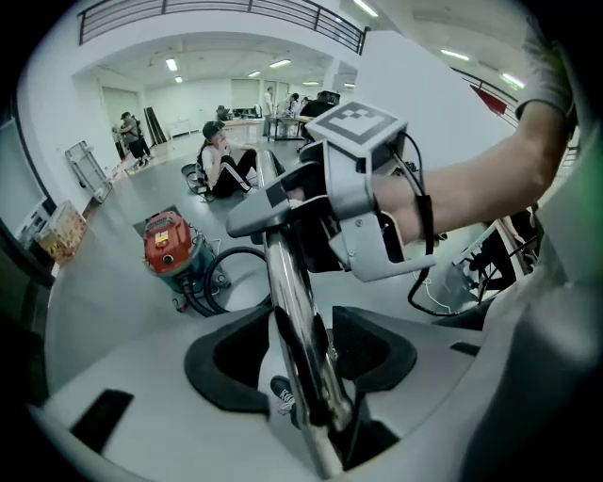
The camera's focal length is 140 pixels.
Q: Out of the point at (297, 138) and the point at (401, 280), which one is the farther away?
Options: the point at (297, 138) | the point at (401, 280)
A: the point at (297, 138)
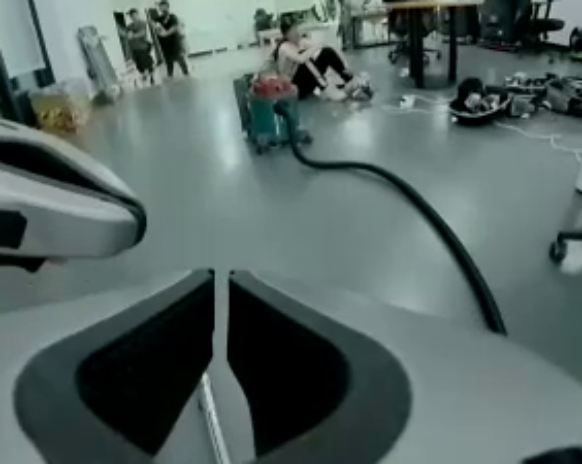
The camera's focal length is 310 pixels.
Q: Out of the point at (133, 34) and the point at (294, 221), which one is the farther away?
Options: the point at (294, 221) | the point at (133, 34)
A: the point at (133, 34)
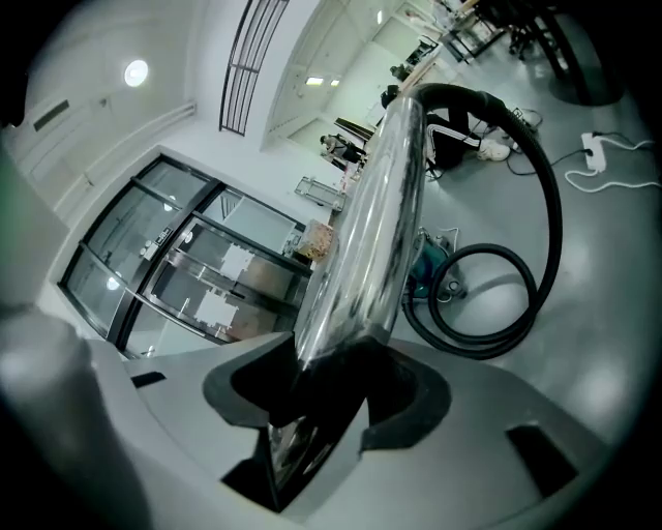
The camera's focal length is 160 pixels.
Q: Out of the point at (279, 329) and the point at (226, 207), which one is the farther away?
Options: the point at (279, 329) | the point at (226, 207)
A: the point at (226, 207)
